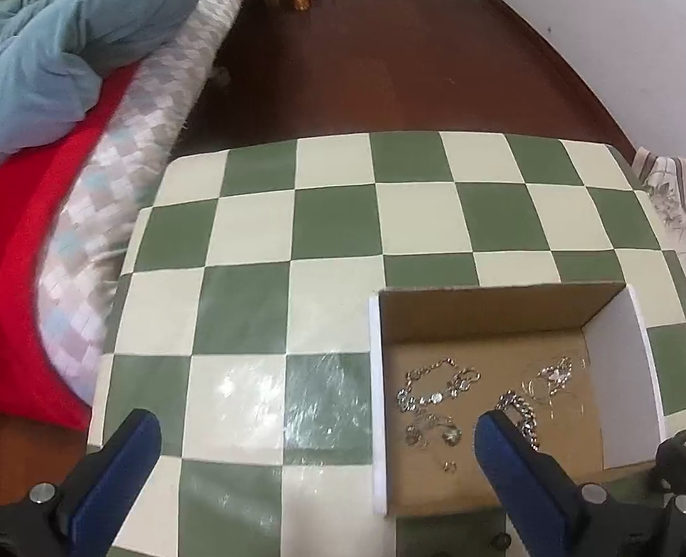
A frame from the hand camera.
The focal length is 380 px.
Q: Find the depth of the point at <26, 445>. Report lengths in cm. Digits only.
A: 64.6
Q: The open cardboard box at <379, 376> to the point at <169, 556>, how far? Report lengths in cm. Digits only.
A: 20.7
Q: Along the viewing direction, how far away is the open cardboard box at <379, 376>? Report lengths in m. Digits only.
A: 0.191
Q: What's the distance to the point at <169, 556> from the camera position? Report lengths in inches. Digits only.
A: 7.8
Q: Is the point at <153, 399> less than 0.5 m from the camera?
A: yes
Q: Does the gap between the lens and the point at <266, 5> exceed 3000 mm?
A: no
